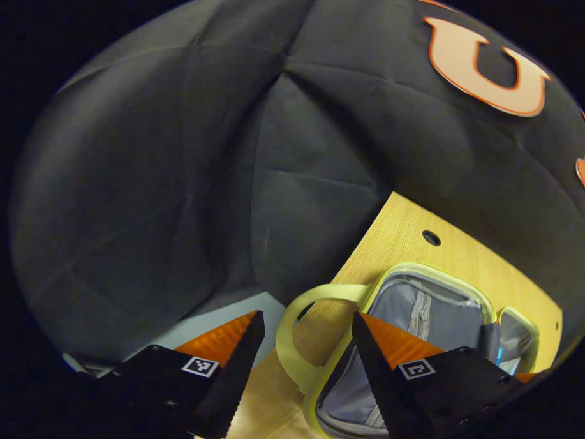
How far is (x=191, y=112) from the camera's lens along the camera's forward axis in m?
0.33

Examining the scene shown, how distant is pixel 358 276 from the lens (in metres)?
0.26

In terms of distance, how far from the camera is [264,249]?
0.75 meters

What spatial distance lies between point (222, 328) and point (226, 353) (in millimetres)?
27

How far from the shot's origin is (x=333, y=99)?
1.378 feet

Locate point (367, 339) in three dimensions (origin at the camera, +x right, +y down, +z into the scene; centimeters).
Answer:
(4.3, 8.1, 9.5)

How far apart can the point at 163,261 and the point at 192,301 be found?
31.5 cm

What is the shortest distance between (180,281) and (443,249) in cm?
77.6

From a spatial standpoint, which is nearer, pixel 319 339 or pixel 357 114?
pixel 319 339

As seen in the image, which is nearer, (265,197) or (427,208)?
(427,208)

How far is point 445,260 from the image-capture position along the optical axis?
1.032 ft

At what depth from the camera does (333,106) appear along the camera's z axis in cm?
43.4

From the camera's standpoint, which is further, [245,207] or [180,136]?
[245,207]

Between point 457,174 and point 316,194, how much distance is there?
1.304 ft

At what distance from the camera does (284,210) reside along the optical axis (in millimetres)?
632

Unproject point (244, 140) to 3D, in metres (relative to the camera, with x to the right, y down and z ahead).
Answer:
(-0.132, -0.238, 0.494)

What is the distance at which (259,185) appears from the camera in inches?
23.88
